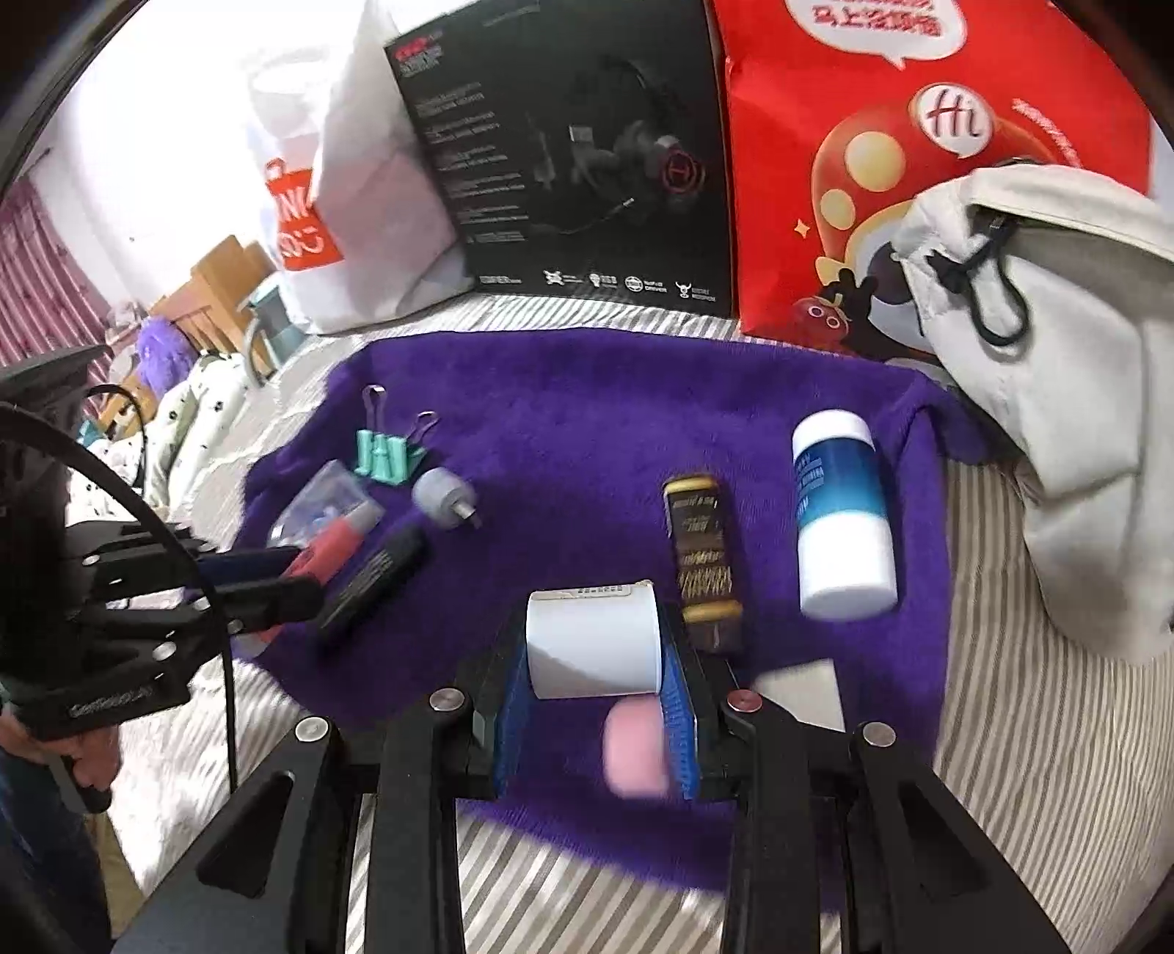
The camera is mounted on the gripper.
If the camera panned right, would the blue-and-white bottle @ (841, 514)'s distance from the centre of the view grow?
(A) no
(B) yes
A

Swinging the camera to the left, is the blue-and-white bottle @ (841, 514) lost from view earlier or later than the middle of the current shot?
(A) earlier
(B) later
A

